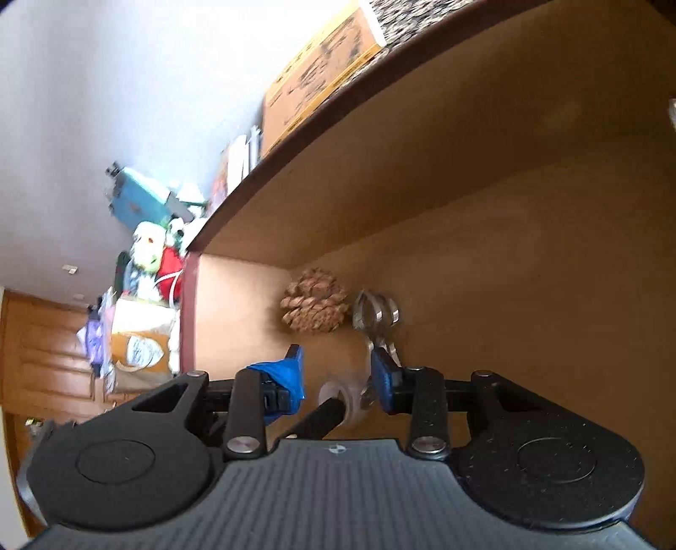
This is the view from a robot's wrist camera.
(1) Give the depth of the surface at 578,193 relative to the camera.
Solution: 5.0 inches
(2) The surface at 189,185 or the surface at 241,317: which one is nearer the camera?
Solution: the surface at 241,317
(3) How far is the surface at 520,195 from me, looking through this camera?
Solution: 6.2 inches
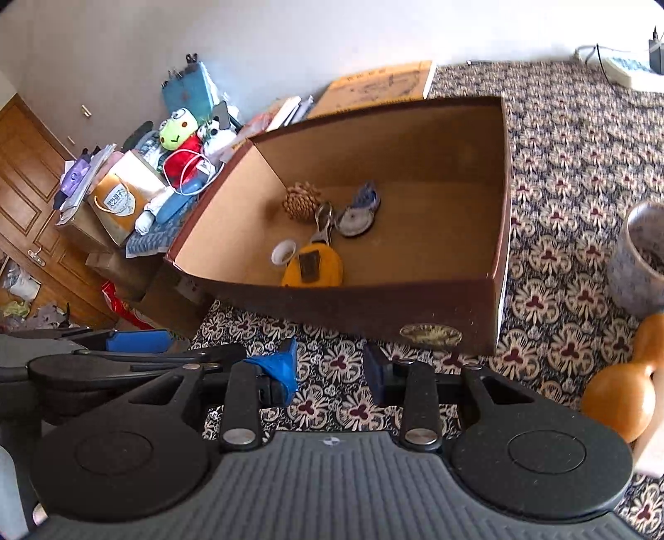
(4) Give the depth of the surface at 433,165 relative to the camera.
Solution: 12.7 inches
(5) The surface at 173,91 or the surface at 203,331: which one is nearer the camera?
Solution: the surface at 203,331
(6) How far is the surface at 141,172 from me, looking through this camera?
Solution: 29.1 inches
